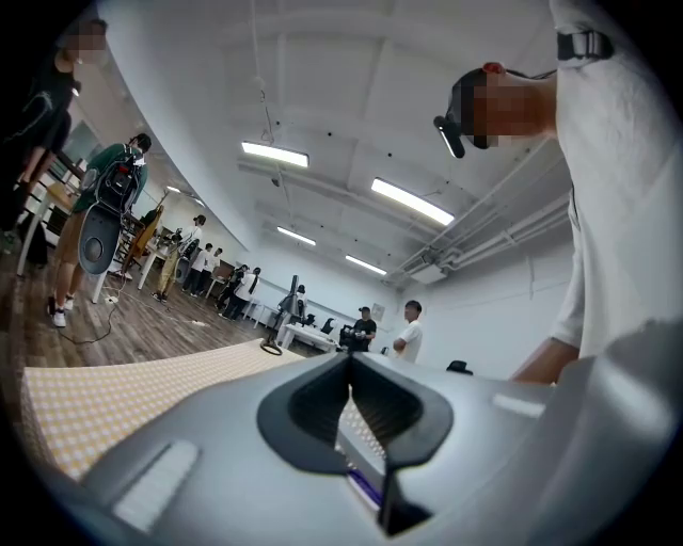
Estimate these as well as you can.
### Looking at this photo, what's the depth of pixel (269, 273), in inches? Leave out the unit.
206.0

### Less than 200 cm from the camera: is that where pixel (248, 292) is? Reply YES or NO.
NO.

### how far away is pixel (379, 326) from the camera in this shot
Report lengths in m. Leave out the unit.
5.138

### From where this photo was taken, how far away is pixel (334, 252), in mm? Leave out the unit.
5426

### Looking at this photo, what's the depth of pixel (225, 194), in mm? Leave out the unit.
3246

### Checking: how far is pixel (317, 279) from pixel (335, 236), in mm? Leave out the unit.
1593

